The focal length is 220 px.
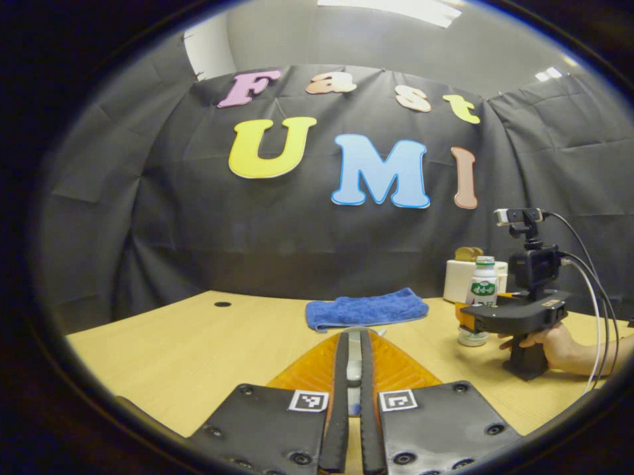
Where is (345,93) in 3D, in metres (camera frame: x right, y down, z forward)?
(0.094, -0.774, 0.779)

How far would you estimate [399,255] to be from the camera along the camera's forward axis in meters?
0.716

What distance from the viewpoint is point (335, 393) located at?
0.065m

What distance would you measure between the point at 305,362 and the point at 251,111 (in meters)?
1.027

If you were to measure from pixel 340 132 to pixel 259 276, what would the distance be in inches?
27.36

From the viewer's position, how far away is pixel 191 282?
2.524 ft

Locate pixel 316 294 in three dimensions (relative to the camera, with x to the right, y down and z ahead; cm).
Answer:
(-0.6, 23.2, 74.4)

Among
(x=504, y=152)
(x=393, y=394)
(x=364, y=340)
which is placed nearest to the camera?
(x=393, y=394)

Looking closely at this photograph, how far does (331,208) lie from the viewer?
0.729 meters

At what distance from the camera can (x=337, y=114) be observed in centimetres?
76.1

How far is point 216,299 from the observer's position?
2.279 feet

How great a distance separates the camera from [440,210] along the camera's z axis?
71.3cm

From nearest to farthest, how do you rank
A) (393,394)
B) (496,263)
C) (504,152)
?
1. (393,394)
2. (496,263)
3. (504,152)

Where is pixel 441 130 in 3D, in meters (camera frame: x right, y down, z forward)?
(0.542, -0.576, 0.738)

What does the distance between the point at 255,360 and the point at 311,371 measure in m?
0.309

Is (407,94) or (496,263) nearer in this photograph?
(496,263)

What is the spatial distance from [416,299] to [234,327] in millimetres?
537

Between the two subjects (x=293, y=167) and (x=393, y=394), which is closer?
(x=393, y=394)

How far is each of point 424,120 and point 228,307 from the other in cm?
116.5

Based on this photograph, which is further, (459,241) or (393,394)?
(459,241)

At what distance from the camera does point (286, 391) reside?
64 millimetres

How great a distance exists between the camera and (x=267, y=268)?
74.8cm

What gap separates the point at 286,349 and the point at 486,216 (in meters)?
0.944
